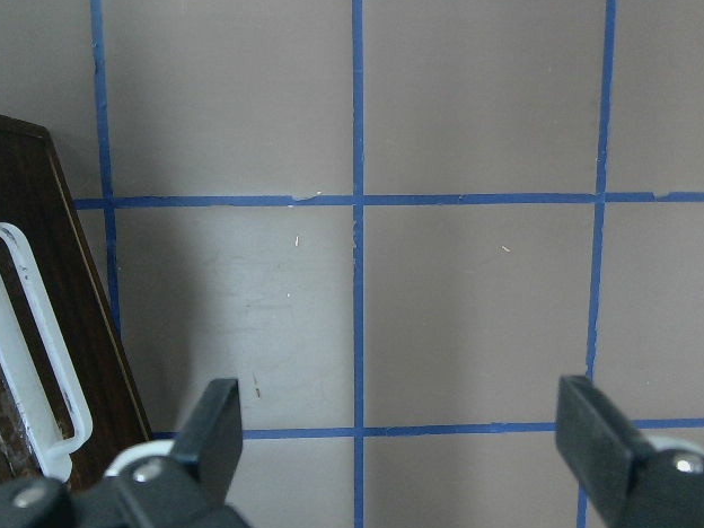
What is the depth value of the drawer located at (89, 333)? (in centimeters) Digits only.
46
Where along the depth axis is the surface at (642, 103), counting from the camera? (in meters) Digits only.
0.50
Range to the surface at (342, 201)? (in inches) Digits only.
20
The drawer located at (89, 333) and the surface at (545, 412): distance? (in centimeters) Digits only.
44
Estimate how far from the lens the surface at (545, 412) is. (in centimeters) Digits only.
54
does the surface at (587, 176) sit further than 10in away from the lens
Yes
